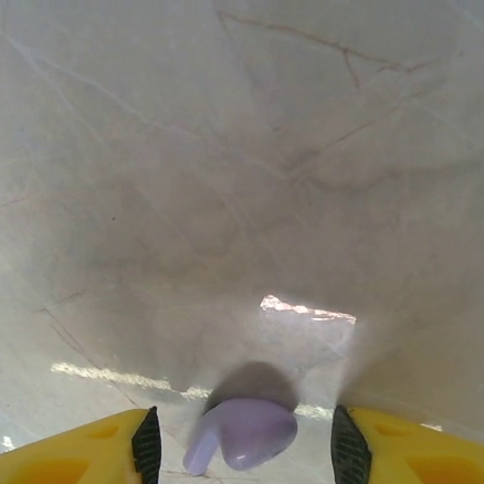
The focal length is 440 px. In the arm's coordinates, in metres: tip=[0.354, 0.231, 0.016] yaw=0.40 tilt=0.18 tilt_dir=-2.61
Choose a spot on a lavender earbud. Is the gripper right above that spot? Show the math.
Lavender earbud: at (241, 433)
Going straight down, the gripper lands at: (244, 430)
Gap right in the picture ≈ 0.000 m
Gap up in the picture ≈ 0.003 m
Picture right, in the arm's axes = (cos(yaw), sin(yaw)) = (cos(0.40), sin(0.40)) = (0.921, 0.389)
Picture up, in the arm's axes = (-sin(yaw), cos(yaw)) = (-0.389, 0.921)
Move = gap right × picture right + gap up × picture up = 0.000 × (0.921, 0.389) + 0.003 × (-0.389, 0.921) = (-0.001, 0.003) m
Target = tip + move = (0.354, 0.231) + (-0.001, 0.003) = (0.353, 0.234) m
Distance to move = √((-0.001)² + 0.003²) = 0.003 m
Lined up (within 0.02 m)? 0.003 < 0.02, so yes
